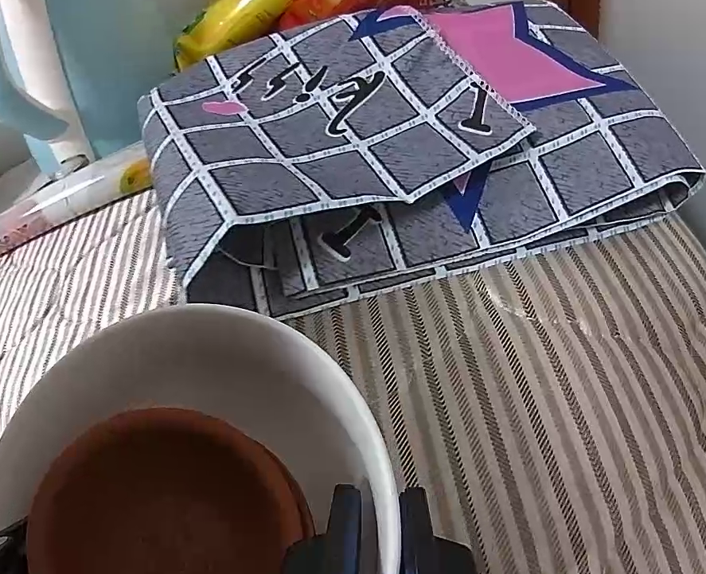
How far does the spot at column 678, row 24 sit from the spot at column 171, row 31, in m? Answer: 0.397 metres
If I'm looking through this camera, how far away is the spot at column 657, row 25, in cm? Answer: 31.7 centimetres
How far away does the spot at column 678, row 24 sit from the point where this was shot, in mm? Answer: 291 millimetres
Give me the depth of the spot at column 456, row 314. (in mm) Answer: 197 millimetres
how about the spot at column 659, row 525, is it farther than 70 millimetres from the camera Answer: yes
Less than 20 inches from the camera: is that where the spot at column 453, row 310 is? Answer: yes
